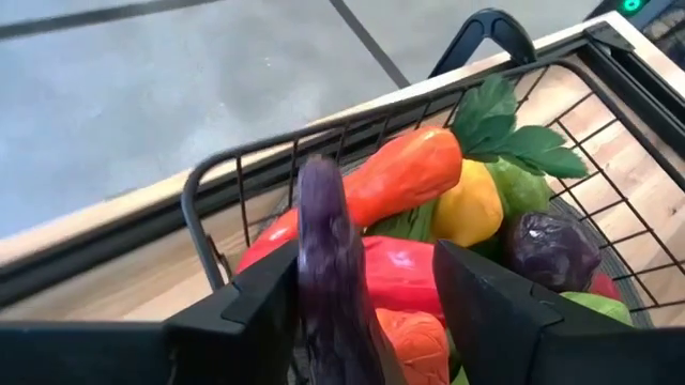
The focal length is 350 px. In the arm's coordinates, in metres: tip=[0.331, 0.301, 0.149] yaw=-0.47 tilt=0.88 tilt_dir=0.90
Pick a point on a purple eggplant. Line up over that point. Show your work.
Purple eggplant: pixel (325, 251)
Going straight down, the gripper lands at: (308, 325)
Gap right in the picture ≈ -0.020 m (measured parallel to the ground, though from here the point appears right of the landing spot)
Gap up in the picture ≈ -0.008 m (measured parallel to the ground, though from here the point appears above the landing spot)
Picture right, in the arm's axes = (cos(yaw), sin(yaw)) = (cos(-0.47), sin(-0.47)) = (0.892, -0.453)
Picture up, in the arm's axes = (-sin(yaw), cos(yaw)) = (0.453, 0.892)
Move = gap right * picture right + gap up * picture up = -0.020 * (0.892, -0.453) + (-0.008) * (0.453, 0.892) = (-0.021, 0.002) m
New position = tip + move = (0.331, 0.301) + (-0.021, 0.002) = (0.310, 0.303) m
Distance to move = sqrt((-0.021)^2 + 0.002^2) = 0.021 m
Lined up to begin with (within 0.02 m)? 0.021 >= 0.02, so no
